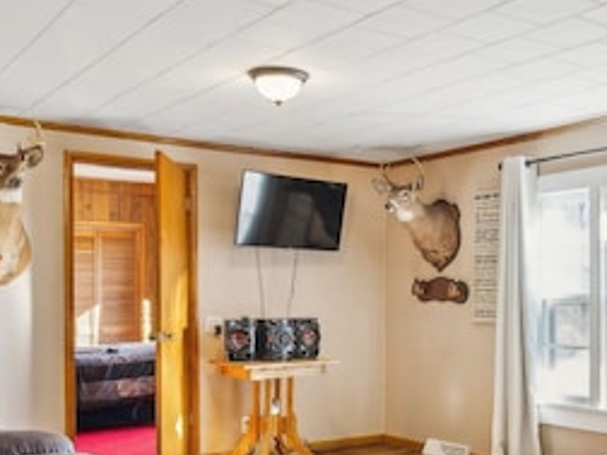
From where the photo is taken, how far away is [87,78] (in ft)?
15.1

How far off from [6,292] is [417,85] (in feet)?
9.45

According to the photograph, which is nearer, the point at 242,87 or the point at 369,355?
the point at 242,87

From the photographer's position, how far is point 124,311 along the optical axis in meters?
10.1

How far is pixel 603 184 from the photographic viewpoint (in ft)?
17.1

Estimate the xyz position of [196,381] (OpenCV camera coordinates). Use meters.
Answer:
(-0.74, 1.10, 6.17)

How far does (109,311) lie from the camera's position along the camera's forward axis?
9972mm

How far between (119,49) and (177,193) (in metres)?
1.92

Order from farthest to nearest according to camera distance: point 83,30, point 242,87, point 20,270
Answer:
point 20,270
point 242,87
point 83,30

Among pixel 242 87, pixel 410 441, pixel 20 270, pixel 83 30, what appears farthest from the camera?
pixel 410 441

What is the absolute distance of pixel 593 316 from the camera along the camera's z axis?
17.1 ft

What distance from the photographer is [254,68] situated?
169 inches

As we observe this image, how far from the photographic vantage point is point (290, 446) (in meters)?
6.03

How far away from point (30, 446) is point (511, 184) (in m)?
3.39

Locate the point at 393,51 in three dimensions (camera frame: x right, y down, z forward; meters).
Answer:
(0.42, -0.78, 3.94)

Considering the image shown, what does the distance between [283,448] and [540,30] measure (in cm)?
382

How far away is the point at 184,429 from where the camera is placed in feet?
19.6

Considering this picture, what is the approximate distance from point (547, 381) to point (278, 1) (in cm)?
336

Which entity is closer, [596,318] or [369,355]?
[596,318]

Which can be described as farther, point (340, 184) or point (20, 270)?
point (340, 184)

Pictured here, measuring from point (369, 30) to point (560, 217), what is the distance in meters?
2.52

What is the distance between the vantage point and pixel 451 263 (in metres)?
6.30

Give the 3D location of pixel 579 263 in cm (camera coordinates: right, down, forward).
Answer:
(180, 23, 542)
